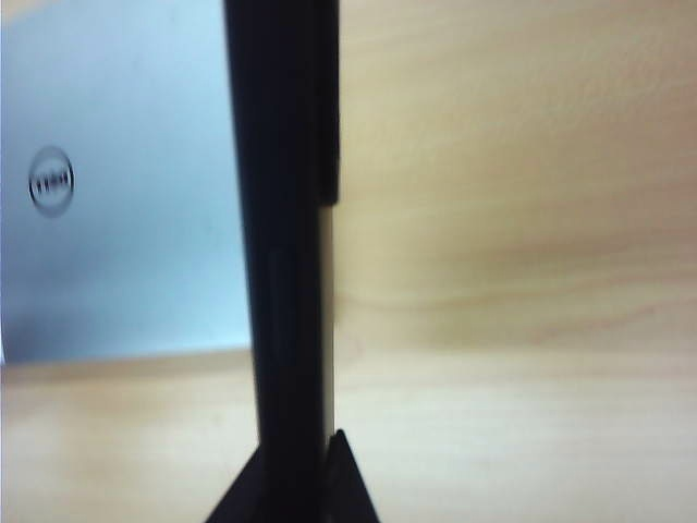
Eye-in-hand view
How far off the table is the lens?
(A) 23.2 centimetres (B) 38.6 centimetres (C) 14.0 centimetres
A

